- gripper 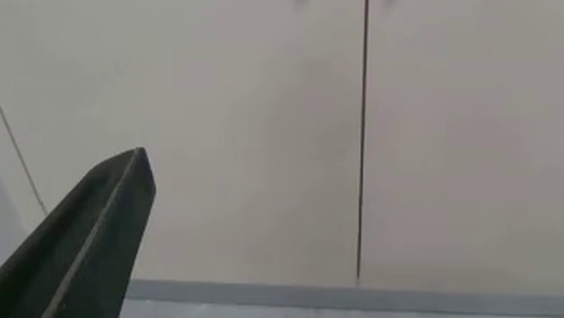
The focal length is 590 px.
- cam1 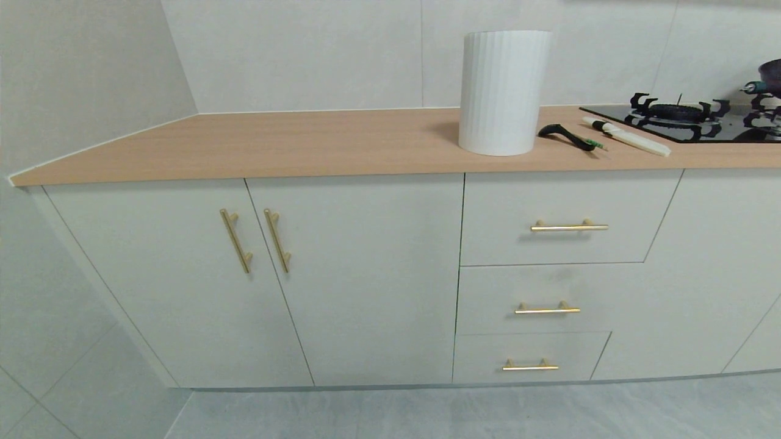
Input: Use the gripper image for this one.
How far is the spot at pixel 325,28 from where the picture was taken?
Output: Judging by eye, the spot at pixel 325,28 is 58.3 cm from the camera.
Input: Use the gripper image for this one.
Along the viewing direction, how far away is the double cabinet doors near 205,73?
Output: In camera coordinates, the double cabinet doors near 205,73 have a depth of 63.2 cm.
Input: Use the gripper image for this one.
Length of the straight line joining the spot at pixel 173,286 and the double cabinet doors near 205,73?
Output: The real-world distance between the spot at pixel 173,286 and the double cabinet doors near 205,73 is approximately 42.2 cm.
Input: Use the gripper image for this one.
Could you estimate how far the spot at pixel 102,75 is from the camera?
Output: The spot at pixel 102,75 appears at a camera distance of 65.0 cm.
